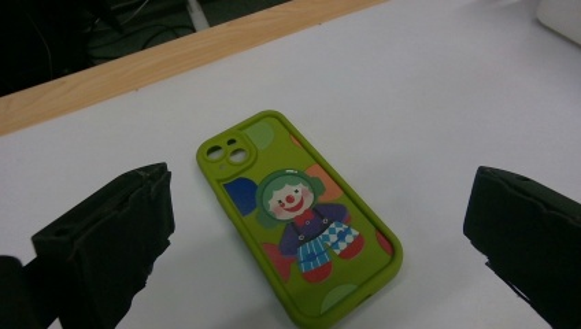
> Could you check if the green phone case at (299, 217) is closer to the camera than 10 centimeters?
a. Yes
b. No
b.
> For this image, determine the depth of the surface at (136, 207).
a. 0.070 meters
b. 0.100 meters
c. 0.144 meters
a.
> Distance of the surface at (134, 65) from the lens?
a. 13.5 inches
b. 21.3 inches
a.
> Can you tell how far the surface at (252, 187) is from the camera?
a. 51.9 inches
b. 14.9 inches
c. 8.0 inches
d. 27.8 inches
c.
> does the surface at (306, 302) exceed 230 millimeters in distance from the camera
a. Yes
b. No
b.
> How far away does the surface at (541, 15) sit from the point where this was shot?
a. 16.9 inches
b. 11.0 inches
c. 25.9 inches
b.
